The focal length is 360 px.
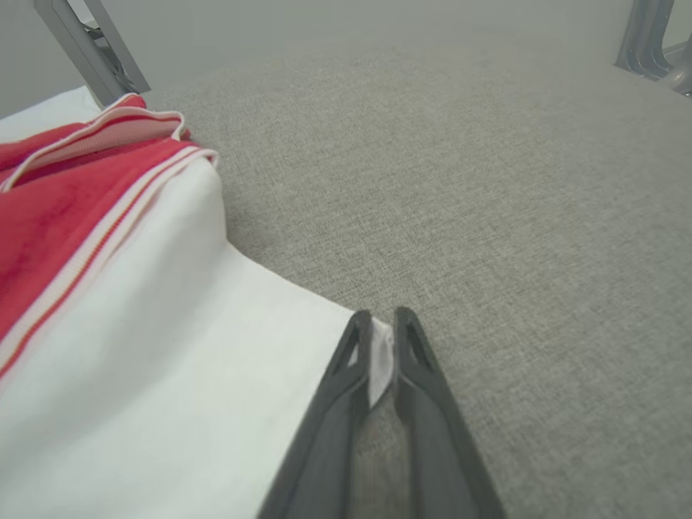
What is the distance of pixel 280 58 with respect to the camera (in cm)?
26.7

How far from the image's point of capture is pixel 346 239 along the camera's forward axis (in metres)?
0.122

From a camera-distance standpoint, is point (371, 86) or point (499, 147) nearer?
point (499, 147)

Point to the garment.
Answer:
[132,360]

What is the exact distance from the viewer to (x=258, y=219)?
0.448 ft

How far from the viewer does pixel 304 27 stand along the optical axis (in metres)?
0.540

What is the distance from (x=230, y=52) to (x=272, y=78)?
376 millimetres

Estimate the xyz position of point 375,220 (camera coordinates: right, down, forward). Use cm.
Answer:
(1.0, -1.4, 12.4)

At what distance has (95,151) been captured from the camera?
15.4cm

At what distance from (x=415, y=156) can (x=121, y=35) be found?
541mm

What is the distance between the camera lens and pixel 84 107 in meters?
0.213

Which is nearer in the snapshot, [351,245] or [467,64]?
[351,245]

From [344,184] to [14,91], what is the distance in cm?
58.3

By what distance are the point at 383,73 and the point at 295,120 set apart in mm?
62

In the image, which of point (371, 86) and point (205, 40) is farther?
point (205, 40)

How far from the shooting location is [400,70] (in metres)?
0.201

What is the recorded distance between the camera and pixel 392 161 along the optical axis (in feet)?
0.469

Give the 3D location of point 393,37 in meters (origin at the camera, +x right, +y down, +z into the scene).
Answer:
(0.034, -0.160, 0.252)
